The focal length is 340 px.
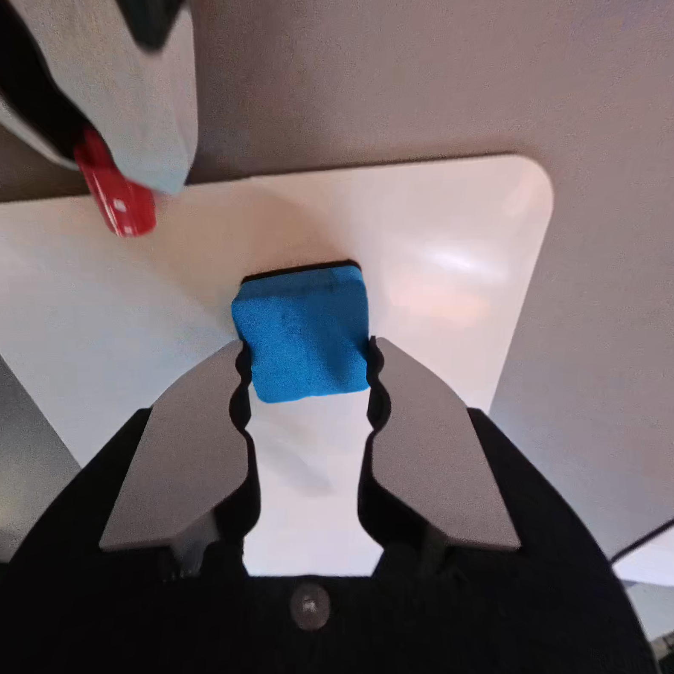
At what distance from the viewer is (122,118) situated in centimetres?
7.3

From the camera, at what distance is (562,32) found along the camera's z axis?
11.4cm

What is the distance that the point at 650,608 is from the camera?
1.188 ft

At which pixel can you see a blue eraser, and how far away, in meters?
(299, 332), 0.132 meters

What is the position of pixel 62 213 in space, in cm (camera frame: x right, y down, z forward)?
(-9.8, -4.3, 11.9)

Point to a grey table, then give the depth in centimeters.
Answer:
(477, 66), 11.5 centimeters

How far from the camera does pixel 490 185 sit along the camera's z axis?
133mm

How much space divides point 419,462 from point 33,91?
0.416 feet

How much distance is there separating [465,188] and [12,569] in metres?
0.158

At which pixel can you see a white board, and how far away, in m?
[86, 310], 0.137 m

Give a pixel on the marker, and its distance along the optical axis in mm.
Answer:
(120, 204), 102 mm

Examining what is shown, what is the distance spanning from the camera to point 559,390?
0.189 metres

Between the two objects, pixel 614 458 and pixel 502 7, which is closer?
pixel 502 7

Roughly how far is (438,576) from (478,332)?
0.395 feet

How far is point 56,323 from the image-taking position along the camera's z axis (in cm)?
13.8

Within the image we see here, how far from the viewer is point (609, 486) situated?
0.239m

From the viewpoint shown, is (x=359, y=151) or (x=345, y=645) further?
(x=359, y=151)

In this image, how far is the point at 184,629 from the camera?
4.2 centimetres

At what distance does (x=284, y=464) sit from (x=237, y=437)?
0.422 feet

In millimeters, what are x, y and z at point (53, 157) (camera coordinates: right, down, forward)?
(-78, -48, 93)

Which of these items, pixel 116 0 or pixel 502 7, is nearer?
pixel 116 0
